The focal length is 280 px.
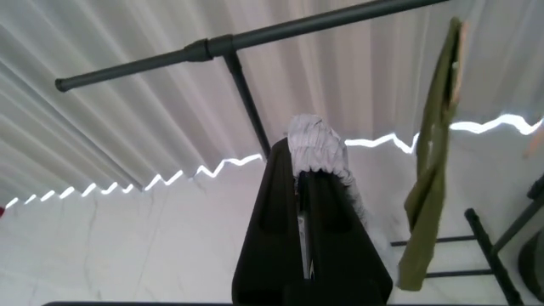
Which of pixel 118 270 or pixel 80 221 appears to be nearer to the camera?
pixel 118 270

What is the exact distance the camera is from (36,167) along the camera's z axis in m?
1.758

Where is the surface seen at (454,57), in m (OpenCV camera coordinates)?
(0.326, -0.174, 0.481)

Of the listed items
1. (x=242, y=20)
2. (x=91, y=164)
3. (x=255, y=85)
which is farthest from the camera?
(x=91, y=164)

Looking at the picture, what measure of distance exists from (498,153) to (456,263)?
66.0 cm

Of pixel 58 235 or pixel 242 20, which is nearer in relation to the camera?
pixel 242 20

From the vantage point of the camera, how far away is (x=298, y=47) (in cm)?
118.5

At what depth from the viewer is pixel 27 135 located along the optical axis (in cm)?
153.1

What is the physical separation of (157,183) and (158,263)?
0.571m

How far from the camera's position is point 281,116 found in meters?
1.482

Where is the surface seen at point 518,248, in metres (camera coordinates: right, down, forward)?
(1.017, 0.381, 1.121)

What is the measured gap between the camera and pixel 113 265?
1560 millimetres

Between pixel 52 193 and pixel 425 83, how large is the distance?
2.519 m

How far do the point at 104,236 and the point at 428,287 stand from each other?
5.859 ft

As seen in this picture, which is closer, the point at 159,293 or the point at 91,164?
the point at 159,293

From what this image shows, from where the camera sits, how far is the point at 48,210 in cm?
197.8

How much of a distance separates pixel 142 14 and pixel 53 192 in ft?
5.481

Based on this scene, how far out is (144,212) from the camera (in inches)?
68.94

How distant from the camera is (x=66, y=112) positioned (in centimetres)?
139.1

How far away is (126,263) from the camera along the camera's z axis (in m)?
1.548

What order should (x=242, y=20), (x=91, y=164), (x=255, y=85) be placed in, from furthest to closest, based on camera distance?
(x=91, y=164), (x=255, y=85), (x=242, y=20)

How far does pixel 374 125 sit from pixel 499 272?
33.19 inches

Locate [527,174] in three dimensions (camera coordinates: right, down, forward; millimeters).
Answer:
(1226, 90, 1300)
